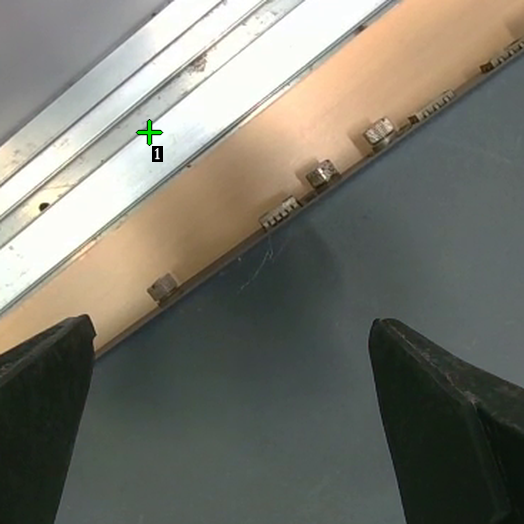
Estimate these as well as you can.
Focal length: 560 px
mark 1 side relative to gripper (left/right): left
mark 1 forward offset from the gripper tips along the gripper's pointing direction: 10.5 centimeters
